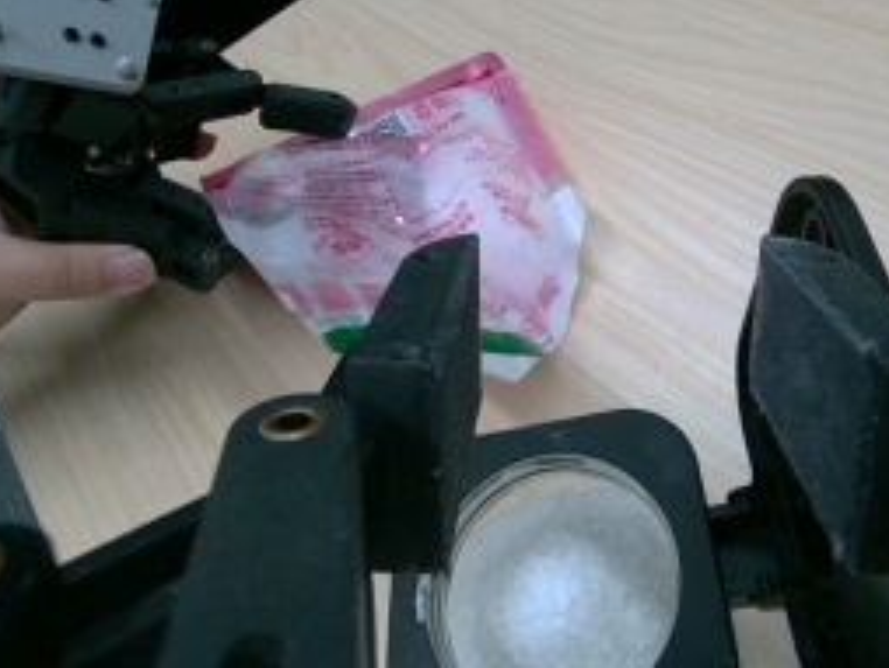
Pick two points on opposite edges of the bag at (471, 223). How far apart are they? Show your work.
True size ≈ 12.9 cm
Endpoints: (295, 312), (567, 176)
Apparent size = √((567 - 295)² + (312 - 176)²) = 304 px
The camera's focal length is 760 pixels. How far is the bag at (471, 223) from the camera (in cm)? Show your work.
Depth = focal length × true size / apparent size = 760 × 12.9 / 304 = 32.2 cm
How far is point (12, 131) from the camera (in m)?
0.253
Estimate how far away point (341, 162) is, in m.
0.325
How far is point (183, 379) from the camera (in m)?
0.337
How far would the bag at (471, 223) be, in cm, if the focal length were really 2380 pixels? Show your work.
Depth = focal length × true size / apparent size = 2380 × 12.9 / 304 = 101.0 cm
